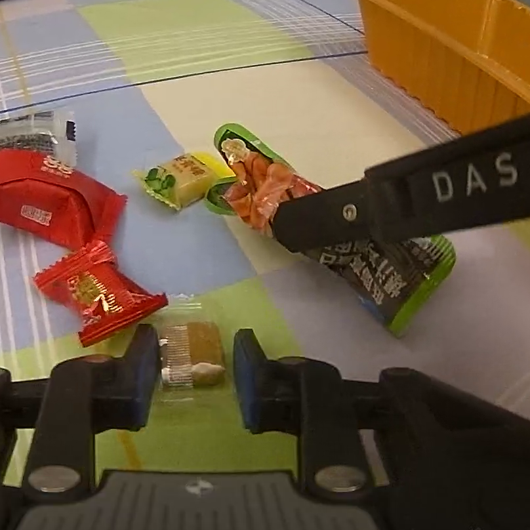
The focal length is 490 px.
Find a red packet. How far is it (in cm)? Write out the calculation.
Location: (33, 193)
Endpoints: (40, 236), (59, 162)
Size in the image = √((59 − 40)² + (236 − 162)²) = 76 px
Real size ≈ 3.3 cm
Depth = focal length × real size ÷ size in the image = 490 × 3.3 ÷ 76 = 21.3 cm
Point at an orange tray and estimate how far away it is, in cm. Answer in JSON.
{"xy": [496, 54], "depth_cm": 39.0}
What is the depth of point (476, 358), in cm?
17.0
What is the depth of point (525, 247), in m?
0.216
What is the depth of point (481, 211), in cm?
8.5
